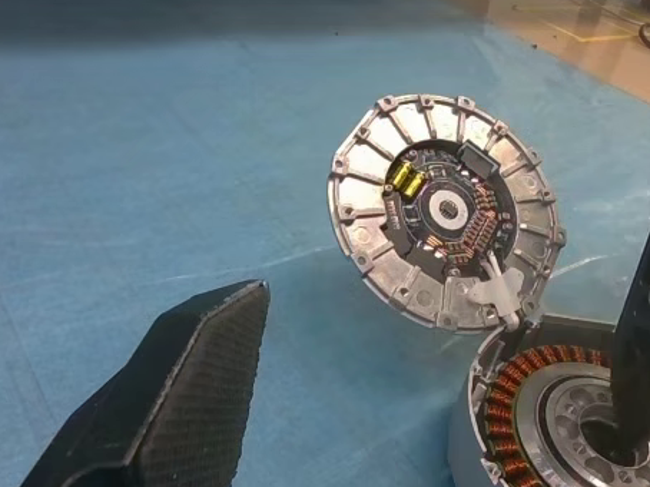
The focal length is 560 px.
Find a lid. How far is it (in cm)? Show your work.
Pixel: (444, 212)
Endpoints: (349, 134), (542, 293)
Size in pixels = sqrt((542 - 349)**2 + (293 - 134)**2) = 250 px
True size ~ 9.1 cm
Depth = focal length * true size / size in pixels = 560 * 9.1 / 250 = 20.4 cm
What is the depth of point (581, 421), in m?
0.18
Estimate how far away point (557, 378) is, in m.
0.19
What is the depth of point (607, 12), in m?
0.94
